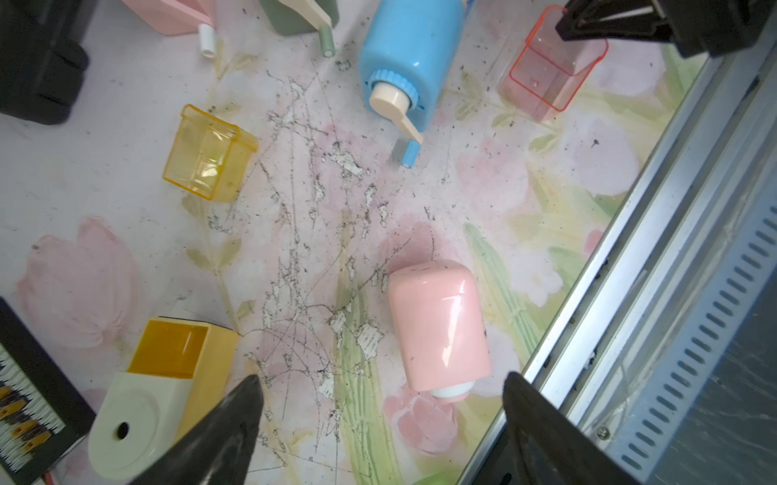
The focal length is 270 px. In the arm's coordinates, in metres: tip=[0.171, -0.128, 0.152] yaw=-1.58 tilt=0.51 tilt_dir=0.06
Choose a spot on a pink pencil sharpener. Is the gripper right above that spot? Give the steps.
Pink pencil sharpener: at (437, 323)
Spot straight below the gripper: (390, 303)
Gap right in the image ≈ 0.029 m
Gap up in the image ≈ 0.005 m (measured in the arm's xy plane; from this camera angle, the point appears below the landing spot)
Image right, in the arm's axes = (cos(yaw), sin(yaw)) = (cos(-1.58), sin(-1.58)) = (-0.009, -1.000)
Image up, in the arm's axes = (-sin(yaw), cos(yaw)) = (1.000, -0.009)
Move = gap right · image right + gap up · image up = 0.029 · (-0.009, -1.000) + 0.005 · (1.000, -0.009) = (0.005, -0.029) m
New position = tip + move = (0.171, -0.128) + (0.005, -0.029) = (0.176, -0.157) m
Length of the move = √(0.005² + (-0.029)²) = 0.029 m
Lined up (within 0.02 m)? 0.029 ≥ 0.02, so no
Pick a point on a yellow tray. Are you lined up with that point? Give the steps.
Yellow tray: at (208, 154)
Spot straight below the gripper: (390, 303)
Gap right in the image ≈ -0.160 m
Gap up in the image ≈ 0.125 m
Image right, in the arm's axes = (cos(yaw), sin(yaw)) = (cos(-1.58), sin(-1.58)) = (-0.009, -1.000)
Image up, in the arm's axes = (-sin(yaw), cos(yaw)) = (1.000, -0.009)
Move = gap right · image right + gap up · image up = -0.160 · (-0.009, -1.000) + 0.125 · (1.000, -0.009) = (0.126, 0.159) m
New position = tip + move = (0.171, -0.128) + (0.126, 0.159) = (0.297, 0.031) m
Length of the move = √(0.126² + 0.159²) = 0.203 m
Lined up (within 0.02 m)? 0.203 ≥ 0.02, so no
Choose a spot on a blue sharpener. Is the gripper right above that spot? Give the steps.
Blue sharpener: at (413, 54)
Spot straight below the gripper: (390, 303)
Gap right in the image ≈ 0.016 m
Gap up in the image ≈ 0.148 m
Image right, in the arm's axes = (cos(yaw), sin(yaw)) = (cos(-1.58), sin(-1.58)) = (-0.009, -1.000)
Image up, in the arm's axes = (-sin(yaw), cos(yaw)) = (1.000, -0.009)
Move = gap right · image right + gap up · image up = 0.016 · (-0.009, -1.000) + 0.148 · (1.000, -0.009) = (0.148, -0.017) m
New position = tip + move = (0.171, -0.128) + (0.148, -0.017) = (0.319, -0.145) m
Length of the move = √(0.148² + (-0.017)²) = 0.149 m
Lined up (within 0.02 m)? 0.149 ≥ 0.02, so no
